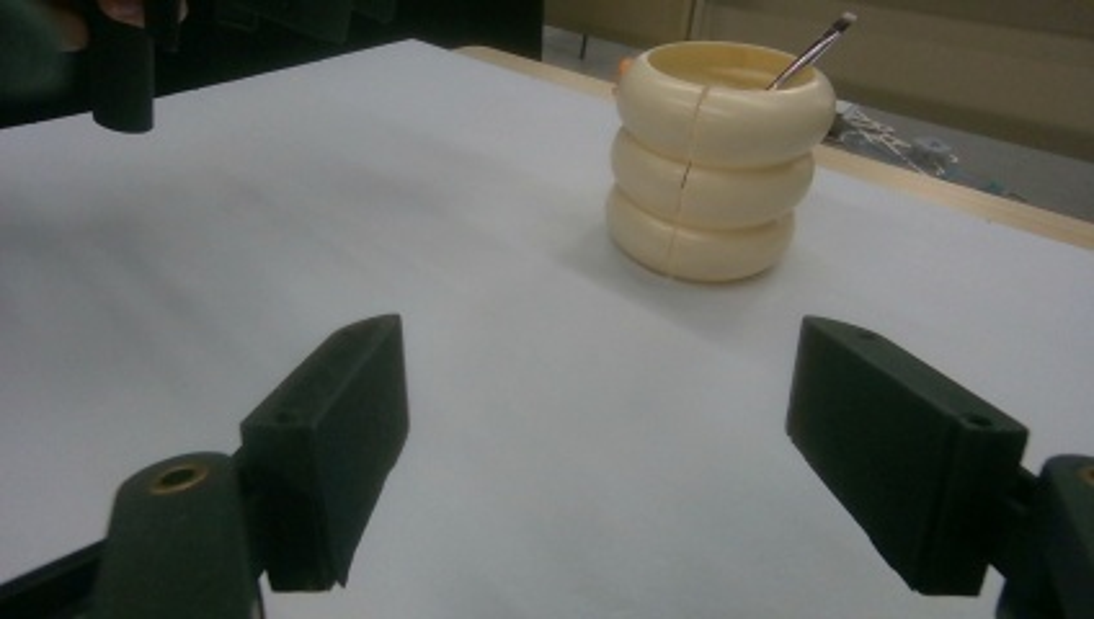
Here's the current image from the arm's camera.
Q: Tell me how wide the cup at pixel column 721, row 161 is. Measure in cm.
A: 9.8 centimetres
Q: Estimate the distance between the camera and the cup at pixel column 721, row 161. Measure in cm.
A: 25.2 centimetres
